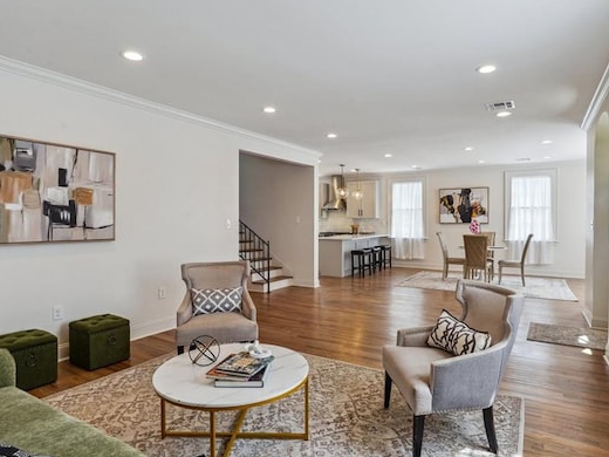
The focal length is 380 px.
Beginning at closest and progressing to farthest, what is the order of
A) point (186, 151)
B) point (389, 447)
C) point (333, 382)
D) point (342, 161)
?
point (389, 447) → point (333, 382) → point (186, 151) → point (342, 161)

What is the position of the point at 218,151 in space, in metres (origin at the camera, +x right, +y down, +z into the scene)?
(-1.12, -1.00, 5.05)

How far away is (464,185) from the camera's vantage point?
9.19 metres

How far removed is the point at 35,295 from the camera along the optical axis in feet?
11.0

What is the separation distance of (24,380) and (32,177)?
1599mm

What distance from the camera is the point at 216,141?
16.5 feet

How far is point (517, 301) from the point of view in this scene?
2215 millimetres

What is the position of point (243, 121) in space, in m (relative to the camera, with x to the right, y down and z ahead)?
(-0.77, -1.36, 4.88)

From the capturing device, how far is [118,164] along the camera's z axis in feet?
12.9

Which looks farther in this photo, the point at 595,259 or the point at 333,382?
the point at 595,259

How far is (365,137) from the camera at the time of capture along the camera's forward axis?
583cm

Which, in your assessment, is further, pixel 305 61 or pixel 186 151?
pixel 186 151

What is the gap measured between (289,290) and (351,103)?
3.90 metres

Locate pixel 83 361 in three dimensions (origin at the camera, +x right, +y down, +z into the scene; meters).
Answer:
(-1.88, 1.14, 3.35)

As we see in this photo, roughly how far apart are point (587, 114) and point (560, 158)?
395 centimetres

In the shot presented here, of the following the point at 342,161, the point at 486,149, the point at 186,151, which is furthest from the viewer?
the point at 342,161

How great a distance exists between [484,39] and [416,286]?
5285 millimetres

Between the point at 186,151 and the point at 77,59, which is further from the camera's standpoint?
the point at 186,151

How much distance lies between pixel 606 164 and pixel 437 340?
351cm

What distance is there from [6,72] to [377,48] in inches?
115

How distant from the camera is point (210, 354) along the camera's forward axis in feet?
8.08

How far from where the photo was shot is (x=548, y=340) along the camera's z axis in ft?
13.1

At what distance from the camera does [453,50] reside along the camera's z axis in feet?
9.12
